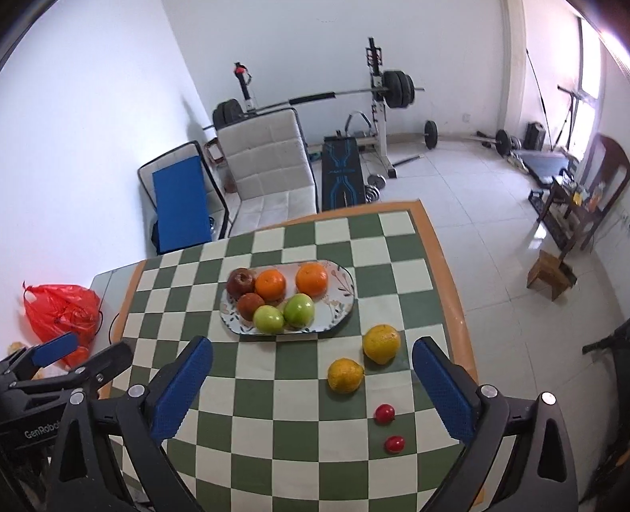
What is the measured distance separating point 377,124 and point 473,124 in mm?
1251

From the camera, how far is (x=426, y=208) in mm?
1609

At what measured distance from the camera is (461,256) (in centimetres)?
131.6

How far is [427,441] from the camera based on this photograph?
0.284 meters

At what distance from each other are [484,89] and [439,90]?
1.844ft

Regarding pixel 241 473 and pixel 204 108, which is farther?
pixel 204 108

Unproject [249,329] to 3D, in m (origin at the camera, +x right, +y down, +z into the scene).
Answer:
(-0.130, 0.145, 0.462)

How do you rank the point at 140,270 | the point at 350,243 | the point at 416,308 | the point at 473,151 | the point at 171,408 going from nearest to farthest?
the point at 171,408 → the point at 416,308 → the point at 350,243 → the point at 140,270 → the point at 473,151

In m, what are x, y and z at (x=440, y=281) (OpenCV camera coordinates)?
(0.260, 0.051, 0.461)

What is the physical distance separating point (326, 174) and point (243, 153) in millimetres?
768

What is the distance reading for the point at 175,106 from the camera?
141.0cm

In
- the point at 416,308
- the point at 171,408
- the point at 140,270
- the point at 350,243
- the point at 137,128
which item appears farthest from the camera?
the point at 137,128

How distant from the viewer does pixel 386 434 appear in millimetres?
311

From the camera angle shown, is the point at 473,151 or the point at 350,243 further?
the point at 473,151

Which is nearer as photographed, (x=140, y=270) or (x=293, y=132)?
(x=140, y=270)

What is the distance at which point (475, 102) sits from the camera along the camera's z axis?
5.827ft

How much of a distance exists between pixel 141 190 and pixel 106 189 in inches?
10.77

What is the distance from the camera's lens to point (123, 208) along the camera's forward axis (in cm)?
95.5

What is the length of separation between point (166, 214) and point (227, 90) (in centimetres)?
145.0

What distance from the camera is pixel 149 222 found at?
116.3cm

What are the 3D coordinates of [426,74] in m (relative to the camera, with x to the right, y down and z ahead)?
(1.031, -1.694, 1.638)

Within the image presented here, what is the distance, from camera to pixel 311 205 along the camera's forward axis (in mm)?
1152

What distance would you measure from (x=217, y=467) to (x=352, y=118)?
2397 millimetres
